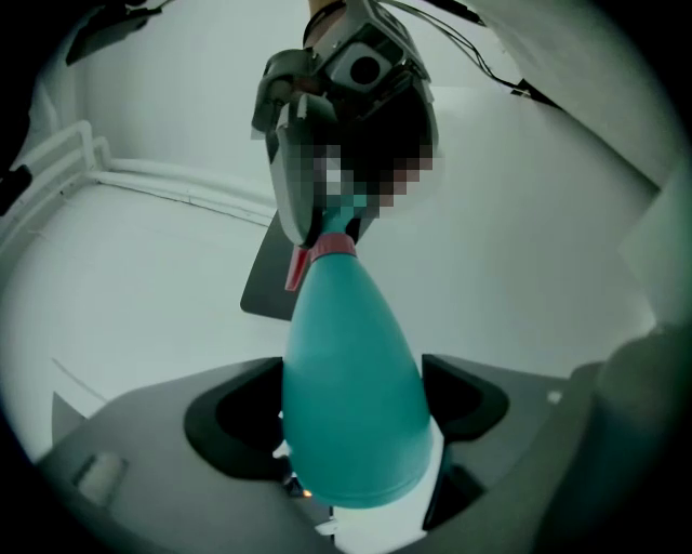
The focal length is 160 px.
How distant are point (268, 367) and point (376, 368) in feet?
0.187

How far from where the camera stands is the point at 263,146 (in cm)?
67.2

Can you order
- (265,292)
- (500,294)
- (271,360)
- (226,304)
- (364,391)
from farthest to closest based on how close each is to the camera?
(226,304) → (265,292) → (500,294) → (271,360) → (364,391)

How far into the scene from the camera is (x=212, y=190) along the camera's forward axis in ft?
2.149

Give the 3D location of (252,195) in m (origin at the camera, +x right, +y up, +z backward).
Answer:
(-0.542, 0.456, -0.788)

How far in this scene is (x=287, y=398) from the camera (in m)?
0.071

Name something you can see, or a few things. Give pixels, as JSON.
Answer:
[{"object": "pink collar", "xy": [331, 247]}, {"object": "pink trigger", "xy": [294, 268]}]

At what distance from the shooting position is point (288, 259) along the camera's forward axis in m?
0.456

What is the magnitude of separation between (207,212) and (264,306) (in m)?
0.742

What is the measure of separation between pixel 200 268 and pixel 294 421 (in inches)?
29.15

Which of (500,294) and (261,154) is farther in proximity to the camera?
(261,154)

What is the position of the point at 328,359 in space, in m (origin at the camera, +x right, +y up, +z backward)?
(-0.009, -0.039, -0.070)

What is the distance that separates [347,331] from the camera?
7.6 centimetres

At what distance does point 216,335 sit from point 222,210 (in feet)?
2.088

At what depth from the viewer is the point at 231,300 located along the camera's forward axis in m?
0.536

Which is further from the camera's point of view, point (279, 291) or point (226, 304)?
point (226, 304)

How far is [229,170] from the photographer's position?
2.337 ft

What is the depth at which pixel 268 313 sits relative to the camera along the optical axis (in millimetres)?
357
